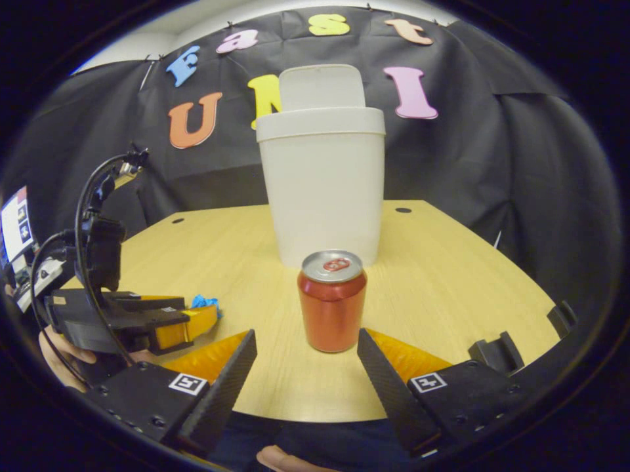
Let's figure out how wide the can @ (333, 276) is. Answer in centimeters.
I'd say 5.9 centimeters.
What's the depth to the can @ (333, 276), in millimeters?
Roughly 181 millimeters from the viewpoint.
